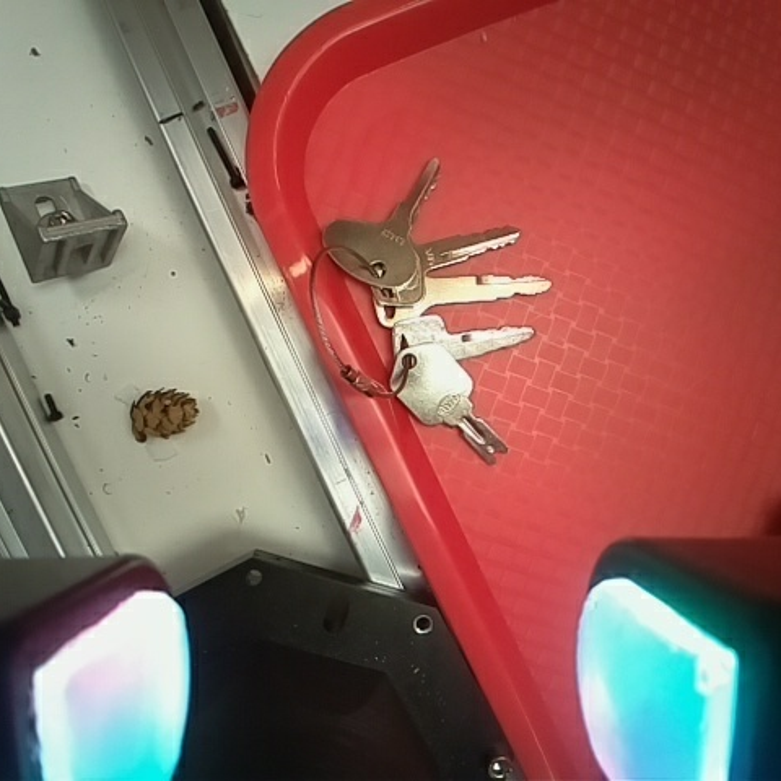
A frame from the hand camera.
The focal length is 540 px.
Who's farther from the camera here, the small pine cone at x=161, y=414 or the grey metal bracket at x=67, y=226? The small pine cone
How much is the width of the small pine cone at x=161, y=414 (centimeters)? About 2.5 cm
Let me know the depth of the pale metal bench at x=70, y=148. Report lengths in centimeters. About 20.2 cm
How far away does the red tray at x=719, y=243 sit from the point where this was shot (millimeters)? About 198 mm
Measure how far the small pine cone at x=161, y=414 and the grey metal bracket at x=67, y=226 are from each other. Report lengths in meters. About 0.071 m
